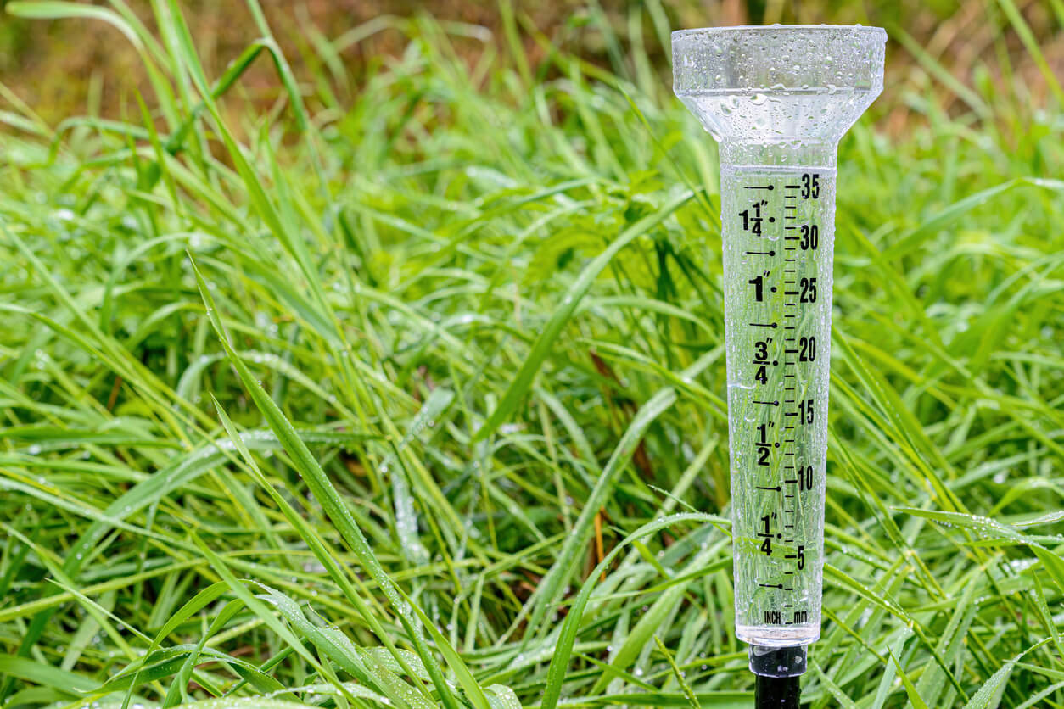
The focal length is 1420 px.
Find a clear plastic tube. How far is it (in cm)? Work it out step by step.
Location: (779, 297)
Edges: (774, 25), (779, 668)
Span in pixels = √((779 − 774)² + (668 − 25)²) = 643 px
Real span ≈ 25.5 cm
Depth = focal length × real span / span in pixels = 1420 × 25.5 / 643 = 56.3 cm
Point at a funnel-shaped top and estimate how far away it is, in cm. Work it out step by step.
Location: (779, 80)
Edges: (674, 82), (881, 78)
Span in pixels = √((881 − 674)² + (82 − 78)²) = 207 px
Real span ≈ 7.7 cm
Depth = focal length × real span / span in pixels = 1420 × 7.7 / 207 = 52.8 cm
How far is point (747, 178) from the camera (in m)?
0.55
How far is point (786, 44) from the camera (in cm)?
51.6
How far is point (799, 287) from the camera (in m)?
0.56
